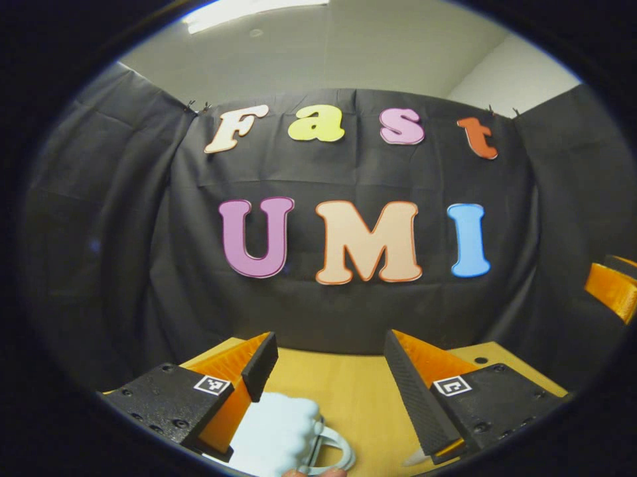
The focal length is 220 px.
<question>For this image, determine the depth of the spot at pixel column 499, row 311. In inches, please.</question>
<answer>21.4 in</answer>
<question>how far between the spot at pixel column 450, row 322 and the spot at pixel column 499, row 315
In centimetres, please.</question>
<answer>23.6 cm</answer>
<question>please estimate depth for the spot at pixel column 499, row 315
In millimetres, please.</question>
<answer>544 mm</answer>
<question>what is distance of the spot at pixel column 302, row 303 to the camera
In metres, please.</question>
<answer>0.691 m</answer>
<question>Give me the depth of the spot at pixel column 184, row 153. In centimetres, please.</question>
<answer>80.2 cm</answer>
